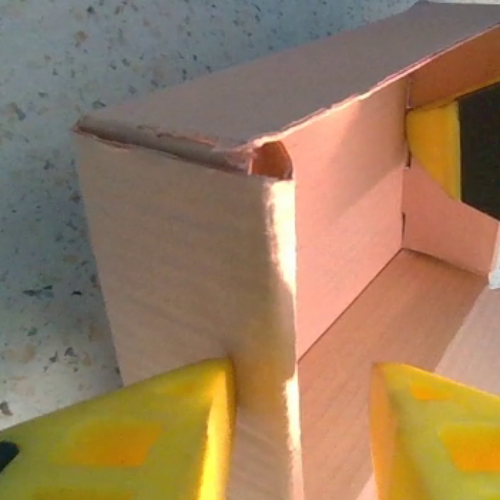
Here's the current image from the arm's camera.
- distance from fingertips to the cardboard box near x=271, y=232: 33 mm.
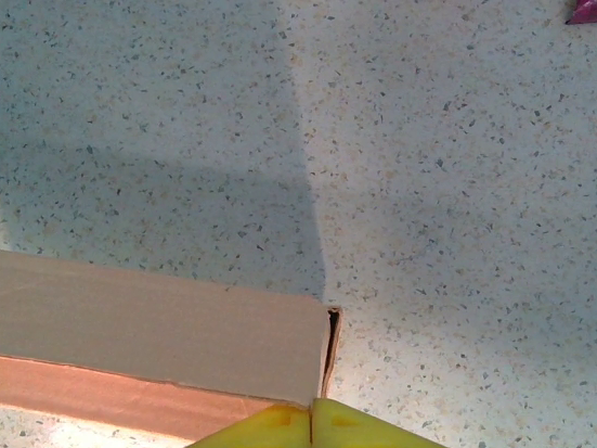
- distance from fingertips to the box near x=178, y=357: 34 mm.
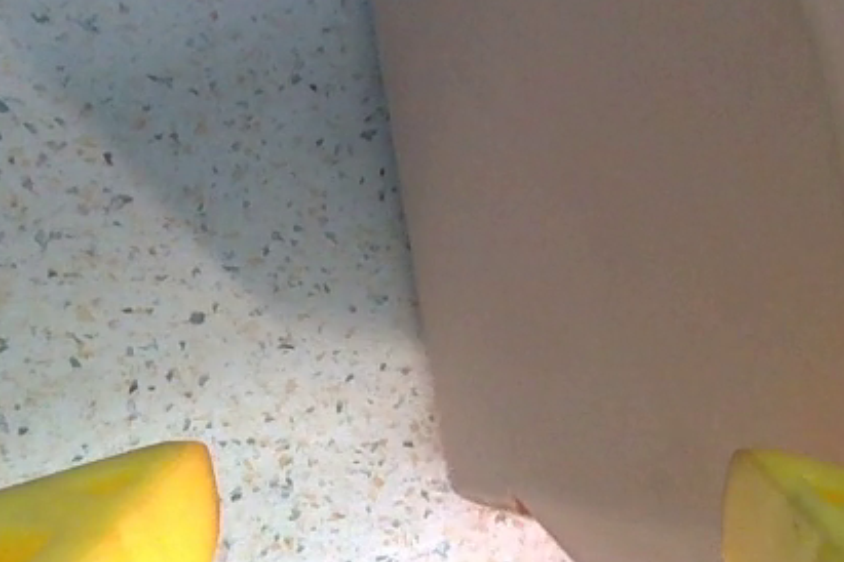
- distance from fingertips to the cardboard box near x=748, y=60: 63 mm.
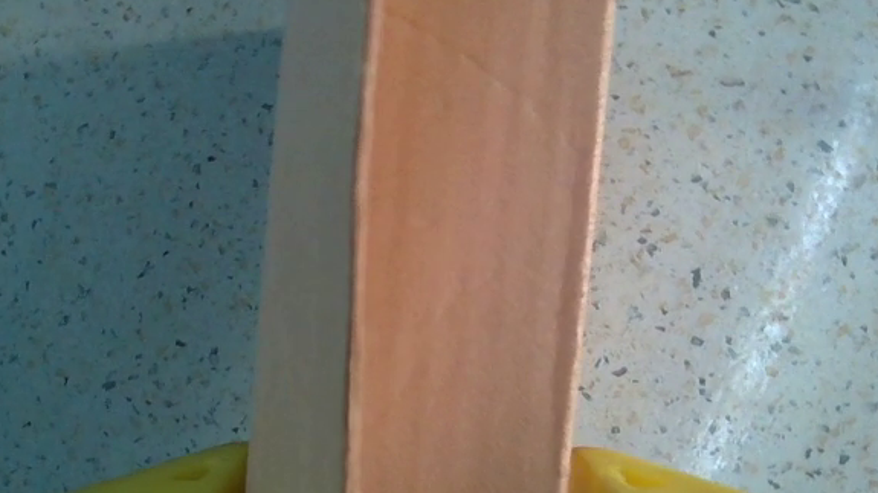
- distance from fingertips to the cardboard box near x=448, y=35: 65 mm.
